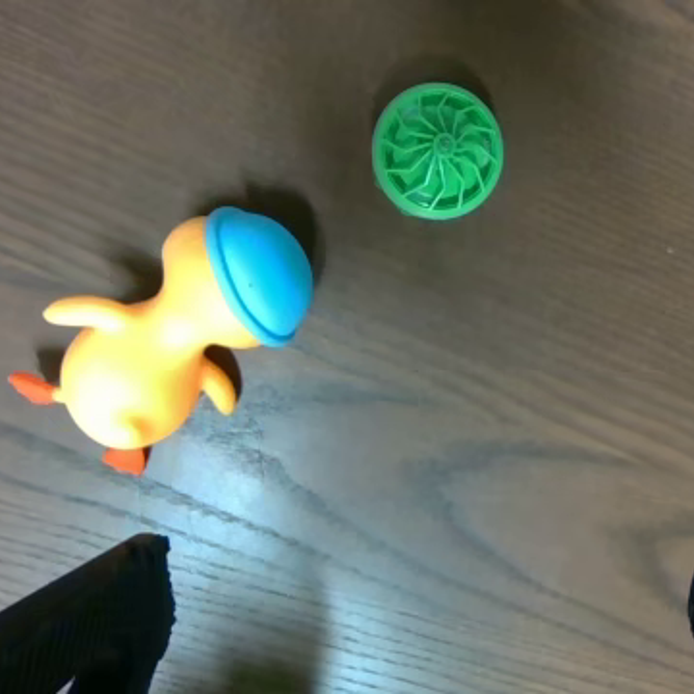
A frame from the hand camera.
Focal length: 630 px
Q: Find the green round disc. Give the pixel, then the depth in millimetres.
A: (x=438, y=149), 238mm
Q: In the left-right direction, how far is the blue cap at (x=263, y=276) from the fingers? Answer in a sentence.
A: The lateral offset of the blue cap at (x=263, y=276) from the gripper fingertips is 54mm to the left.
